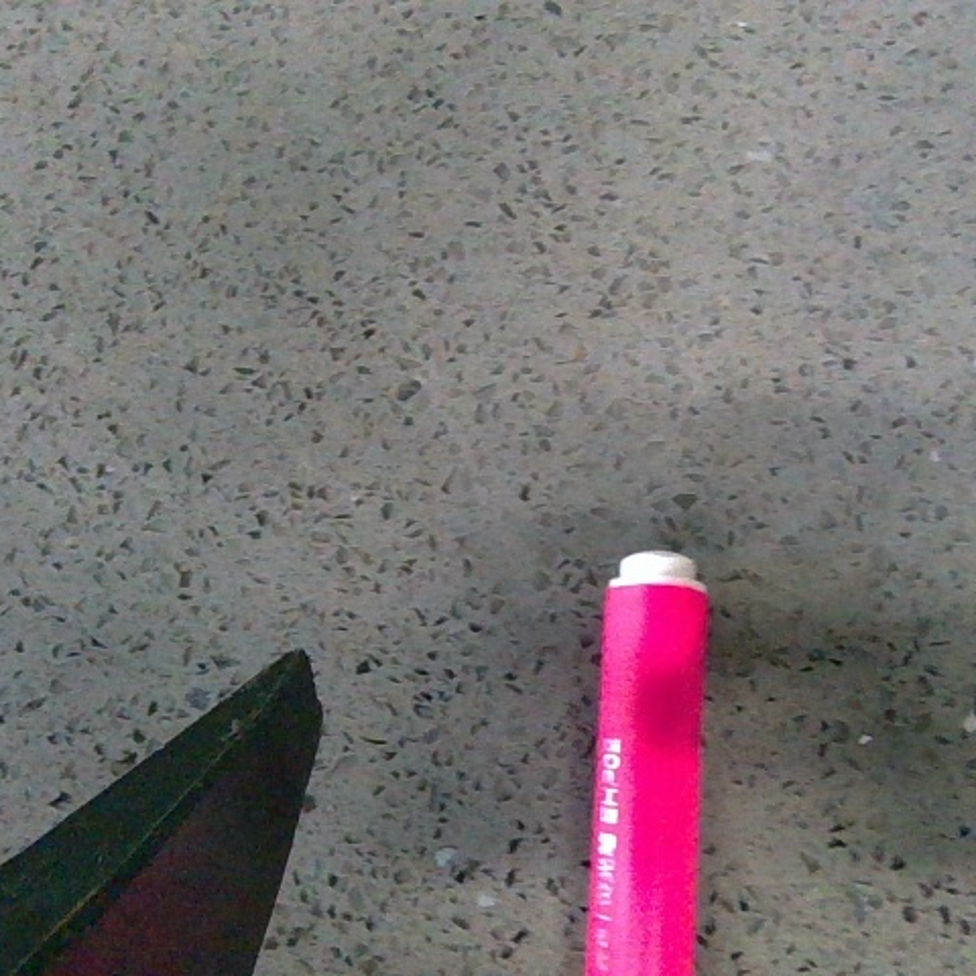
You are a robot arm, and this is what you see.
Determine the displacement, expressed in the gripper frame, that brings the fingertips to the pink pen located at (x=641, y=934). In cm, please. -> Right by 0.2 centimetres, then down by 3.6 centimetres, then back by 1.1 centimetres
